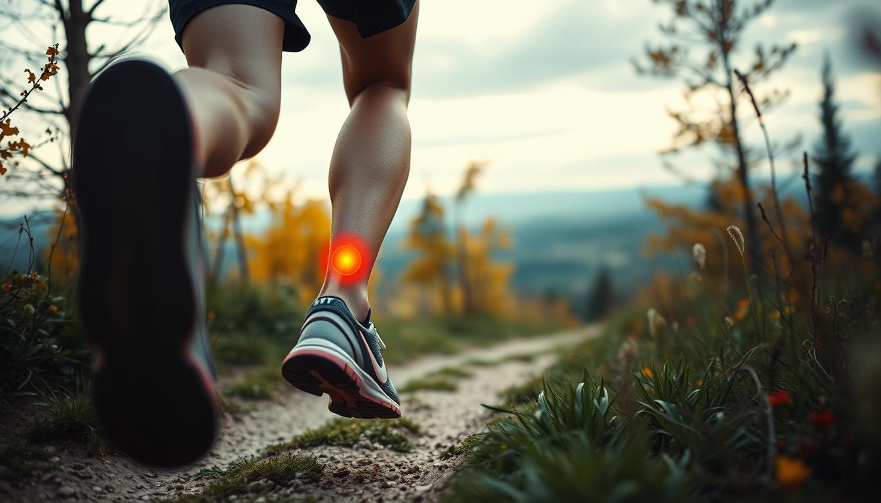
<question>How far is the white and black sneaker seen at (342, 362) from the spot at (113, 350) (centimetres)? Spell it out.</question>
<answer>Twenty-seven centimetres.</answer>
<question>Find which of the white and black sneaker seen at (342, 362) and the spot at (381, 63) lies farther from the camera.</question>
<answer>The spot at (381, 63).</answer>
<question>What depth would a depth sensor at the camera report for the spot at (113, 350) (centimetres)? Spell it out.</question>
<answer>Sixty-nine centimetres.</answer>
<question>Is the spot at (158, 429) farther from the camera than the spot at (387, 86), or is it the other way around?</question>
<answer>The spot at (387, 86).</answer>
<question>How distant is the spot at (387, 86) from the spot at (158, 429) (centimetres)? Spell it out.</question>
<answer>Sixty-six centimetres.</answer>
